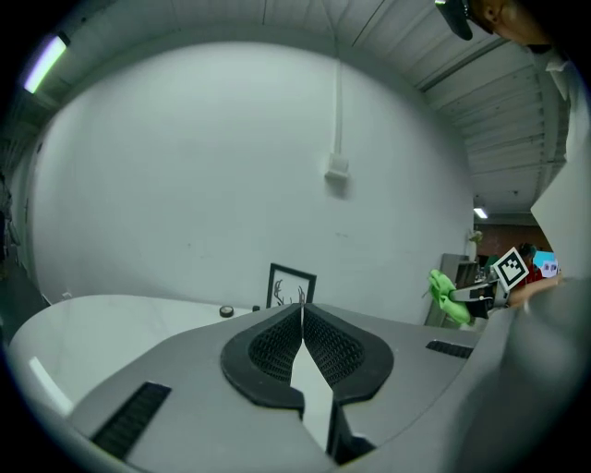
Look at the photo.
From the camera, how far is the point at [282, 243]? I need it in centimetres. Somewhere near 52.2 centimetres.
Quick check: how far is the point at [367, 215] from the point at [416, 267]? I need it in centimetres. The distance is about 50.7 centimetres.
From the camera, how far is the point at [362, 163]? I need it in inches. Roughly 22.8 inches.
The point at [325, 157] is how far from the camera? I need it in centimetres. The point at [325, 157] sits about 53.9 centimetres away.
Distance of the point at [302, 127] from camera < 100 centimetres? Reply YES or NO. YES
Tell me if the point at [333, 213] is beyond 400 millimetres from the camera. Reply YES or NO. YES
